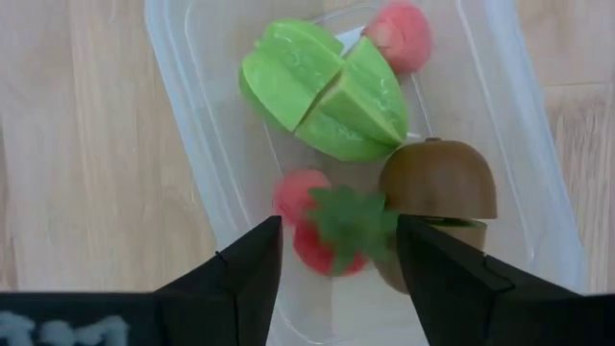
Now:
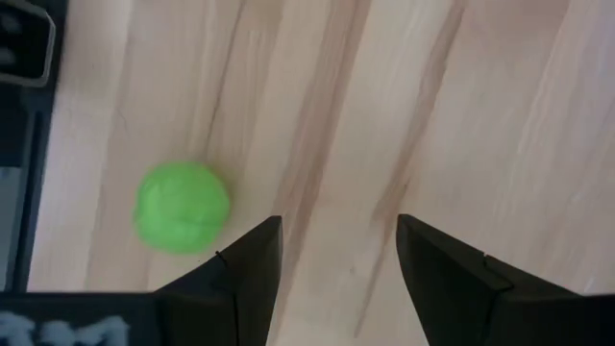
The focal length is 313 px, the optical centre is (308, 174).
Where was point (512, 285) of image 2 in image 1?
on the gripper
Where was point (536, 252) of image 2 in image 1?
[137, 270]
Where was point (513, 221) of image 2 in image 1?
[109, 248]
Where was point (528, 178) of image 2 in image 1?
[104, 207]
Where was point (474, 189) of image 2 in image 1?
[67, 230]
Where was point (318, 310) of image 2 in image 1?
out of view
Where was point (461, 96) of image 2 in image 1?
[26, 153]
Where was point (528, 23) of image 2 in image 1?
[52, 76]
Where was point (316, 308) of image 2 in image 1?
out of view
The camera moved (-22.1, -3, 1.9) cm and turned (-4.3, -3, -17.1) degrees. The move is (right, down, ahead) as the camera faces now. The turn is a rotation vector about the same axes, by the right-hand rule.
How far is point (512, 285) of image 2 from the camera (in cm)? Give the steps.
Same point in image 1: it moves with the camera, so can't triangulate
Depth ≈ 5.9 cm
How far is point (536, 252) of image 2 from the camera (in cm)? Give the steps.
Same point in image 1: (137, 270)
Lens distortion: small
Corrected for the turn = (137, 270) rotated by (4.3, 3, 17.1) degrees = (143, 193)
Disparity in x = 143 − 536 = -393 px
Pixels from centre = 143 − 308 = -165 px
Depth = (focal length × move right − pixels from centre × move ahead) ÷ disparity = (313 × (-22.1) − (-165) × 1.9) ÷ (-393) = (-6917.3 − (-313.5)) ÷ (-393) = -6603.8 ÷ (-393) = 16.8 cm
